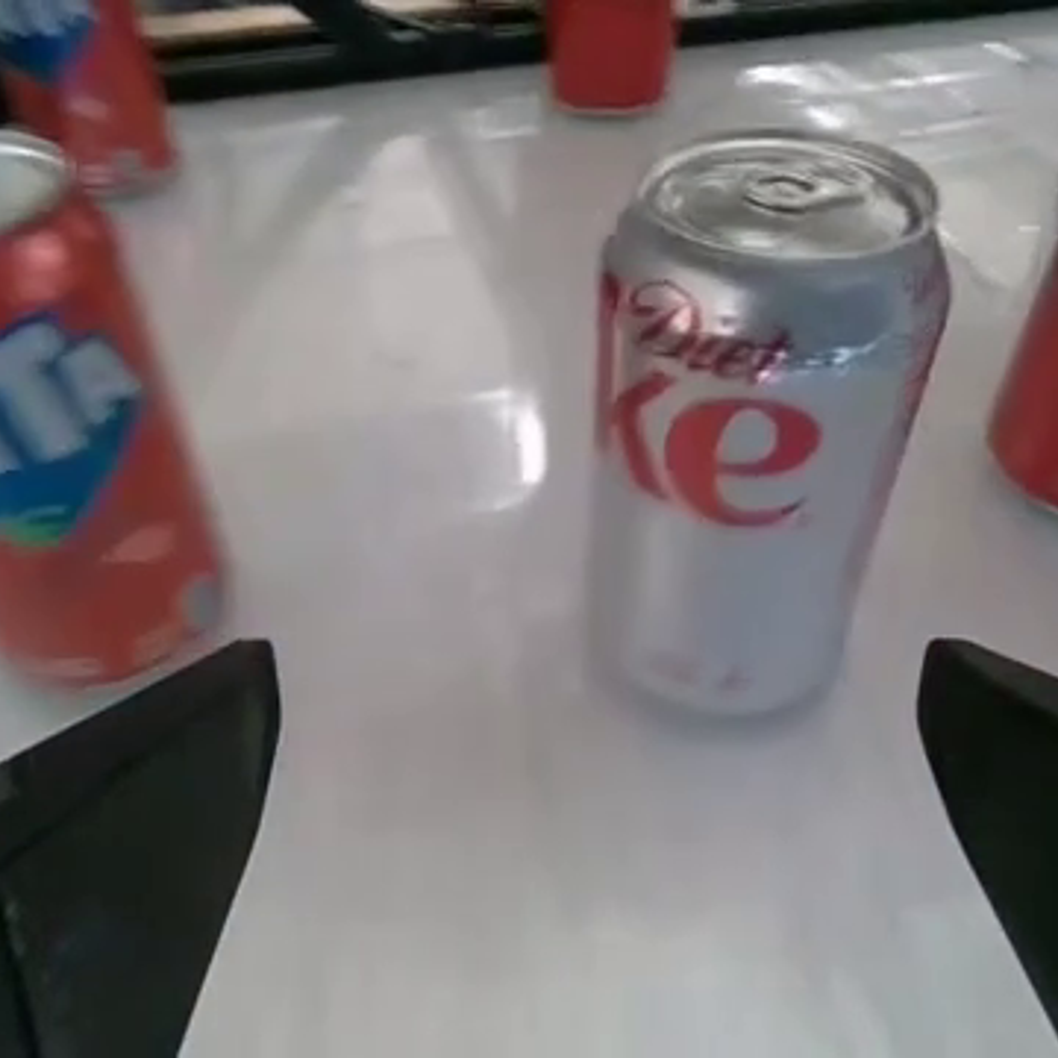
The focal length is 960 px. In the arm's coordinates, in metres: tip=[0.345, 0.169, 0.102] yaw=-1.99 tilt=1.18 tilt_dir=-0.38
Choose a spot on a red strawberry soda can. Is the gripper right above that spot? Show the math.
Red strawberry soda can: pixel (69, 48)
Spot straight below the gripper: (617, 1034)
Offset right in the picture ~ -0.210 m
Offset up in the picture ~ 0.372 m
Picture right, in the arm's axes = (cos(yaw), sin(yaw)) = (cos(-1.99), sin(-1.99)) = (-0.407, -0.913)
Picture up, in the arm's axes = (-sin(yaw), cos(yaw)) = (0.913, -0.407)
Move = offset right * picture right + offset up * picture up = -0.210 * (-0.407, -0.913) + 0.372 * (0.913, -0.407) = (0.425, 0.040) m
Goal = tip + move = (0.345, 0.169) + (0.425, 0.040) = (0.770, 0.209) m
Length of the move = sqrt(0.425**2 + 0.040**2) = 0.427 m
Lined up (within 0.02 m)? 0.427 >= 0.02, so no
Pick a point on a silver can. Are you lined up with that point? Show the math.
Silver can: pixel (774, 265)
Spot straight below the gripper: (617, 1034)
Offset right in the picture ~ 0.033 m
Offset up in the picture ~ 0.080 m
Picture right, in the arm's axes = (cos(yaw), sin(yaw)) = (cos(-1.99), sin(-1.99)) = (-0.407, -0.913)
Picture up, in the arm's axes = (-sin(yaw), cos(yaw)) = (0.913, -0.407)
Move = offset right * picture right + offset up * picture up = 0.033 * (-0.407, -0.913) + 0.080 * (0.913, -0.407) = (0.060, -0.063) m
Goal = tip + move = (0.345, 0.169) + (0.060, -0.063) = (0.405, 0.106) m
Length of the move = sqrt(0.060**2 + (-0.063)**2) = 0.087 m
Lined up (within 0.02 m)? 0.087 >= 0.02, so no
